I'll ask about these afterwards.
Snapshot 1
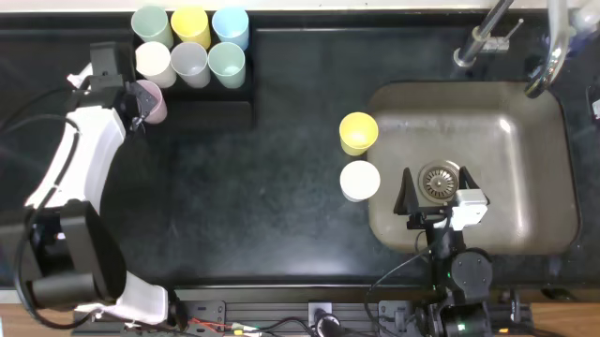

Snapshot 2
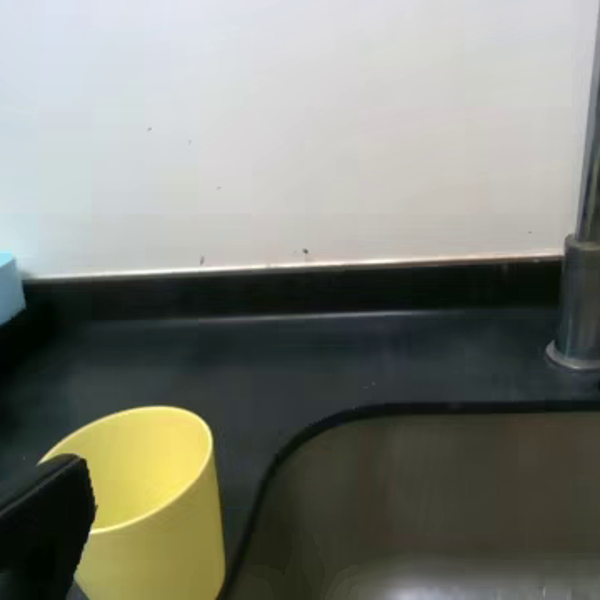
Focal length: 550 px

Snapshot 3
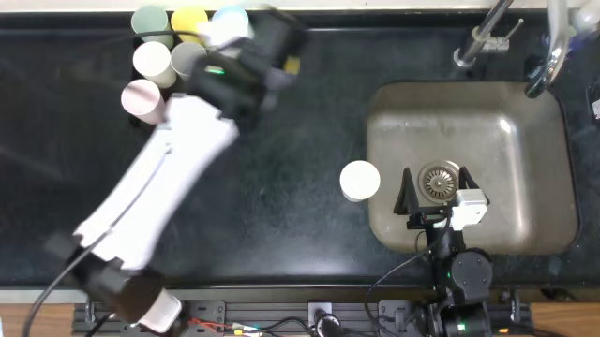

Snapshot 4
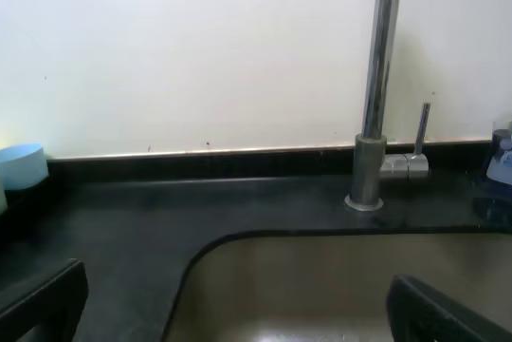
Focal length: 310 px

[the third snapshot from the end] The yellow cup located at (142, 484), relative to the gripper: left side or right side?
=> left
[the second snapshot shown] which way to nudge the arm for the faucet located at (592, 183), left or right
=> right
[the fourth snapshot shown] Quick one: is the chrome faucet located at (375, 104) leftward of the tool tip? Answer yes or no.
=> No
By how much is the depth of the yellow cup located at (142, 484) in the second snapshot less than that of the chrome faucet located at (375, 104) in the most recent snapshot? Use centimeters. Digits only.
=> 10.6
